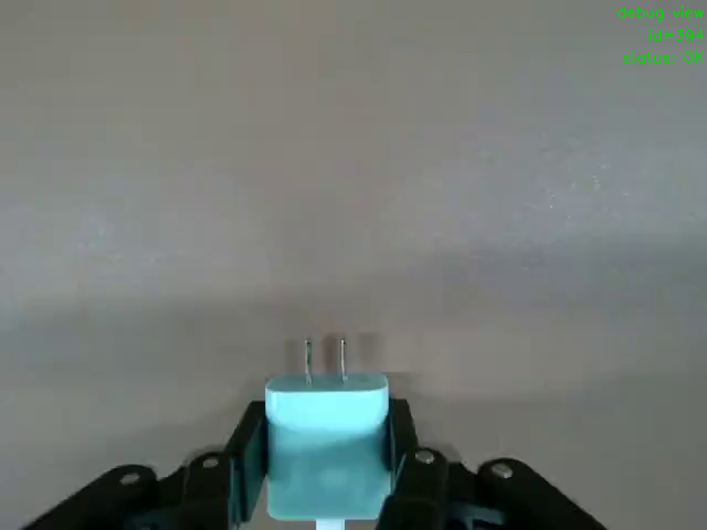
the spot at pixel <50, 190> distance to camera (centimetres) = 16.8
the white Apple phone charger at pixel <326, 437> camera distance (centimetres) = 13.5
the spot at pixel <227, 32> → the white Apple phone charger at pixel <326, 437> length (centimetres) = 15.6
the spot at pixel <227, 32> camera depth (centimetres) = 16.7
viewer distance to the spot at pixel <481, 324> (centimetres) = 16.5
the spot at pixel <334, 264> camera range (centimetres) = 16.6
